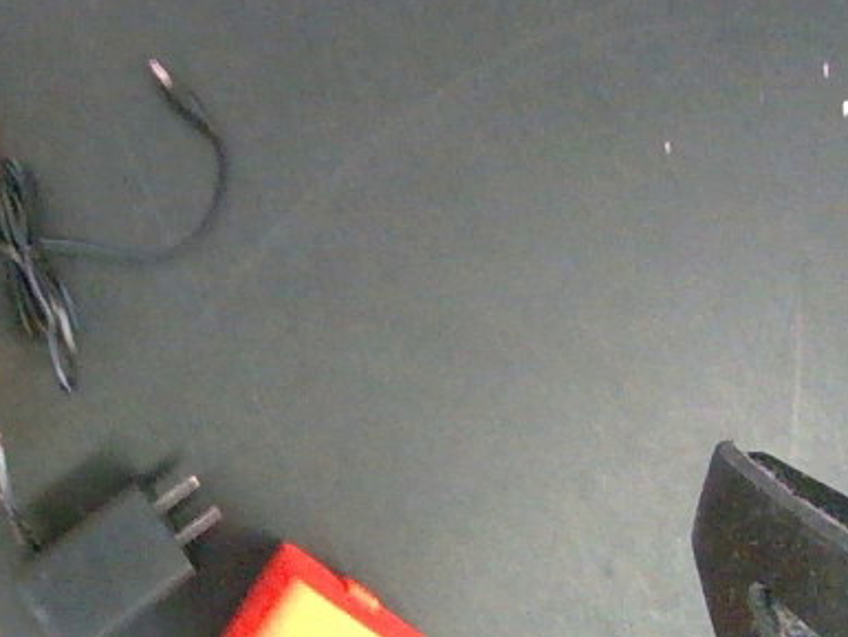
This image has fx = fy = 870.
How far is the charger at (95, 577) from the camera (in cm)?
25.9
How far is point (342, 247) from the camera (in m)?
0.323
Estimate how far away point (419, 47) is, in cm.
34.2
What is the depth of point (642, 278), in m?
0.329
